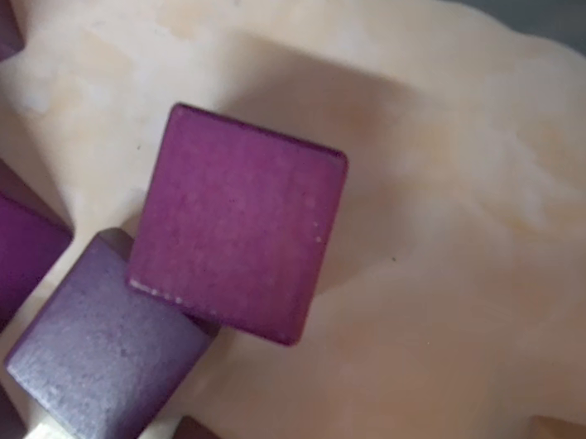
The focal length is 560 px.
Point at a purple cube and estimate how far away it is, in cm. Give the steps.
Pixel: (245, 191)
Edges: (147, 199), (325, 251)
Apparent size = √((325 - 147)² + (251 - 199)²) = 185 px
Real size ≈ 3.0 cm
Depth = focal length × real size / apparent size = 560 × 3.0 / 185 = 9.1 cm
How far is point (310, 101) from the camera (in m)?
0.114
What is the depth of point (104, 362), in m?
0.105
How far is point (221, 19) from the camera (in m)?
0.116
